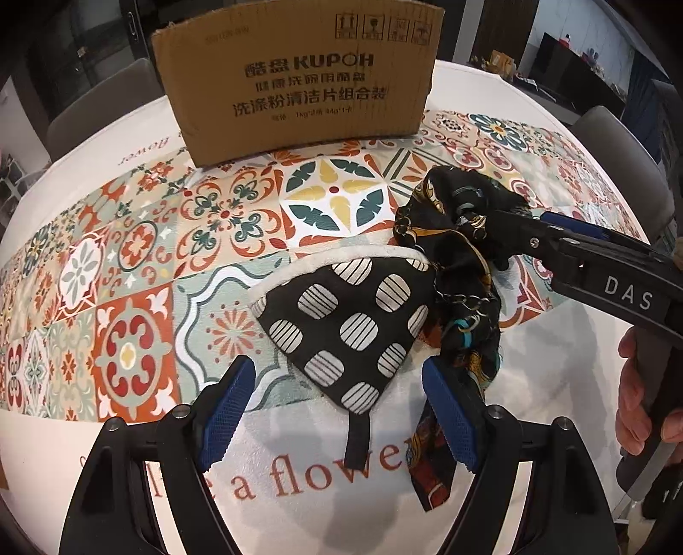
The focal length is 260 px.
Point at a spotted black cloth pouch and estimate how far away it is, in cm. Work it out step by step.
Pixel: (345, 313)
Endpoints: (308, 377), (431, 302)
Size in the image = √((431 − 308)² + (377 − 302)²) = 144 px
True size ≈ 7.2 cm
Distance from the camera = focal length × true size / size in the image = 260 × 7.2 / 144 = 13.0 cm
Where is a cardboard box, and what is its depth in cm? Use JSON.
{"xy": [261, 76], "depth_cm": 14.6}
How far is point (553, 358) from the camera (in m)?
0.148
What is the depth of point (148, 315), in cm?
15.5
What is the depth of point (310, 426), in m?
0.133
